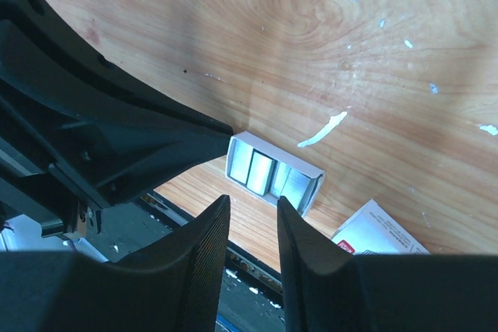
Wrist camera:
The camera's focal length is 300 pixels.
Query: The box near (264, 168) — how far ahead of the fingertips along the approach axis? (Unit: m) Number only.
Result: 0.027
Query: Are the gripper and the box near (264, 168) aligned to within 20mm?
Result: yep
